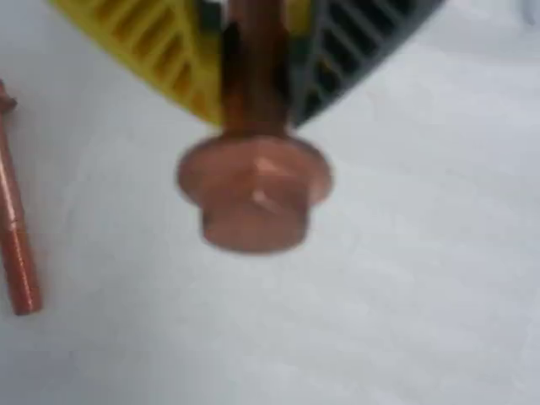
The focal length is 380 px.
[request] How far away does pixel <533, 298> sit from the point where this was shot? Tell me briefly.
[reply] Maybe 9.4 in.
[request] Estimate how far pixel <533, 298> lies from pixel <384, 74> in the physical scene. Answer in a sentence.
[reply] That's roughly 6.8 in.
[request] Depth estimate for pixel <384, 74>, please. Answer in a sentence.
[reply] It's 10.3 in away.
